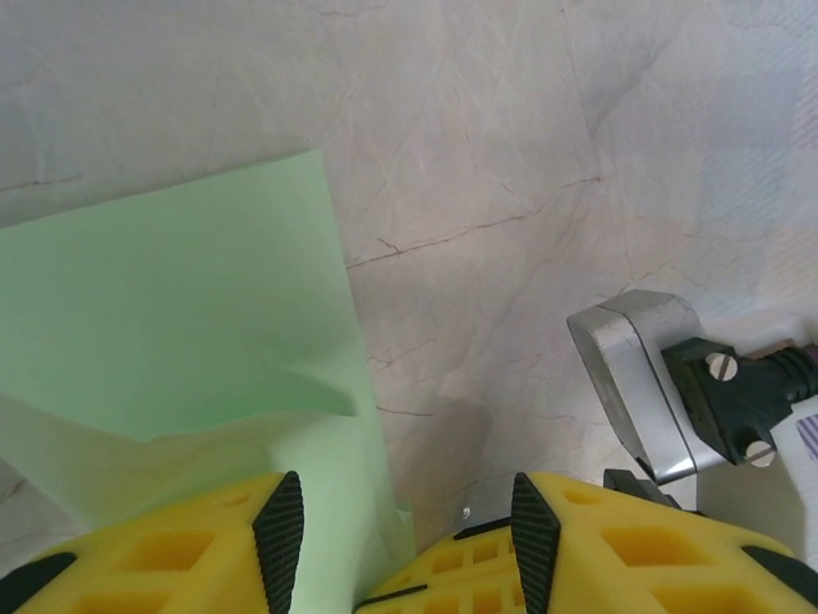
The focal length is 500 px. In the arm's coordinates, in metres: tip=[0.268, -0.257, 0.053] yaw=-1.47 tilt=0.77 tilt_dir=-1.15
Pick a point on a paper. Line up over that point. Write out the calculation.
Paper: at (183, 352)
Going straight down, the gripper lands at: (301, 432)
Gap right in the image: about -0.025 m
Gap up in the image: about 0.026 m
Image right, in the arm's axes = (cos(yaw), sin(yaw)) = (cos(-1.47), sin(-1.47)) = (0.101, -0.995)
Image up, in the arm's axes = (-sin(yaw), cos(yaw)) = (0.995, 0.101)
Move = gap right * image right + gap up * image up = -0.025 * (0.101, -0.995) + 0.026 * (0.995, 0.101) = (0.023, 0.028) m
Goal = tip + move = (0.268, -0.257) + (0.023, 0.028) = (0.291, -0.229) m
Length of the move = sqrt(0.023^2 + 0.028^2) = 0.036 m
Already lined up (within 0.02 m)? 0.036 >= 0.02, so no
